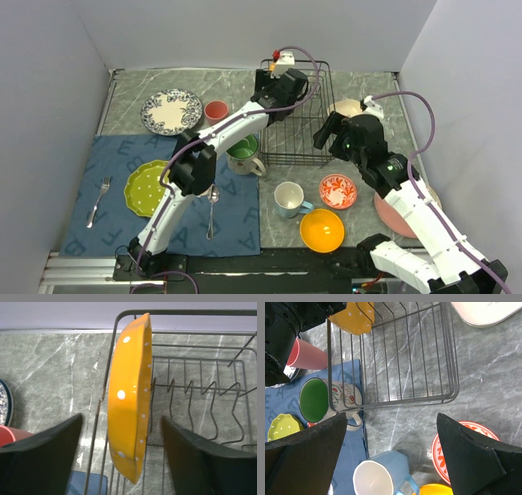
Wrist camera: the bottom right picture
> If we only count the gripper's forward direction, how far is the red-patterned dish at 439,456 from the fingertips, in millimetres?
~19 millimetres.
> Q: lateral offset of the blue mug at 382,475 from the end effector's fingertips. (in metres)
0.024 metres to the left.
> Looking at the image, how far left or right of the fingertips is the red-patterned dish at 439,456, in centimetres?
8.2 centimetres to the right.
